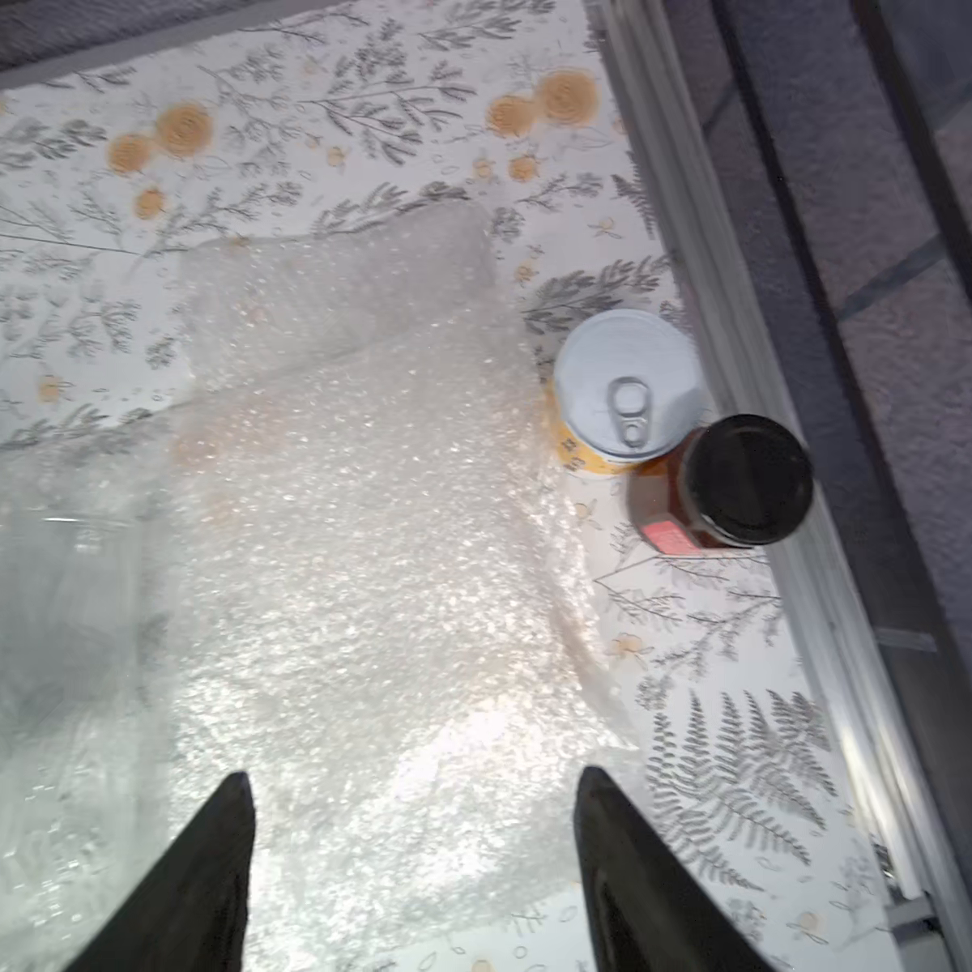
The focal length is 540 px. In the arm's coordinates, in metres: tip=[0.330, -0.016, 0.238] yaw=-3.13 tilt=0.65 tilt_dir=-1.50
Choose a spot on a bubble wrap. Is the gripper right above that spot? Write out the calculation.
Bubble wrap: pixel (381, 629)
Where the gripper would land: (427, 666)
Gap right in the image ≈ -0.025 m
Gap up in the image ≈ 0.018 m
Image right, in the arm's axes = (cos(yaw), sin(yaw)) = (cos(-3.13), sin(-3.13)) = (-1.000, -0.012)
Image up, in the arm's axes = (-sin(yaw), cos(yaw)) = (0.012, -1.000)
Move = gap right × image right + gap up × image up = -0.025 × (-1.000, -0.012) + 0.018 × (0.012, -1.000) = (0.025, -0.018) m
Goal = tip + move = (0.330, -0.016) + (0.025, -0.018) = (0.355, -0.034) m
Length of the move = √(0.025² + (-0.018)²) = 0.031 m
Lined up (within 0.02 m)? 0.031 ≥ 0.02, so no
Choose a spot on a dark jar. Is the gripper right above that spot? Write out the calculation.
Dark jar: pixel (722, 494)
Where the gripper would land: (427, 666)
Gap right in the image ≈ 0.134 m
Gap up in the image ≈ 0.077 m
Image right, in the arm's axes = (cos(yaw), sin(yaw)) = (cos(-3.13), sin(-3.13)) = (-1.000, -0.012)
Image up, in the arm's axes = (-sin(yaw), cos(yaw)) = (0.012, -1.000)
Move = gap right × image right + gap up × image up = 0.134 × (-1.000, -0.012) + 0.077 × (0.012, -1.000) = (-0.133, -0.079) m
Goal = tip + move = (0.330, -0.016) + (-0.133, -0.079) = (0.197, -0.095) m
Length of the move = √((-0.133)² + (-0.079)²) = 0.155 m
Lined up (within 0.02 m)? 0.155 ≥ 0.02, so no
